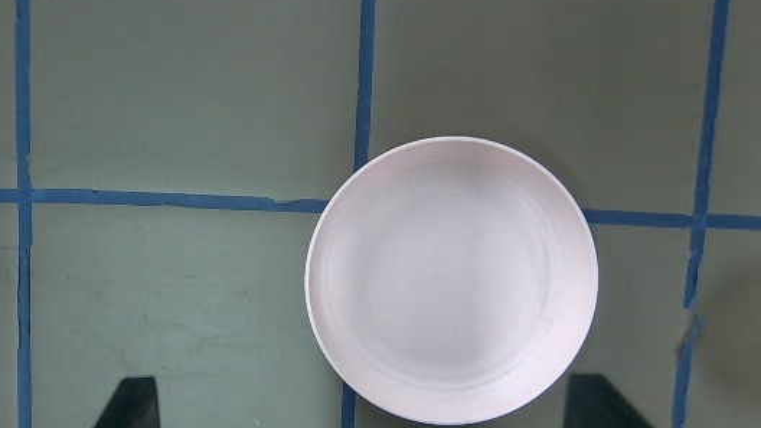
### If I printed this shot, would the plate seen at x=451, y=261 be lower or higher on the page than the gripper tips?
higher

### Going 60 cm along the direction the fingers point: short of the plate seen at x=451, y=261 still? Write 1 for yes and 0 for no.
0

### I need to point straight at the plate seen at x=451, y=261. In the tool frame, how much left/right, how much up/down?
7.9 cm to the right; 4.7 cm down

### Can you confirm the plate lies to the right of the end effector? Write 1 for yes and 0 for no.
1

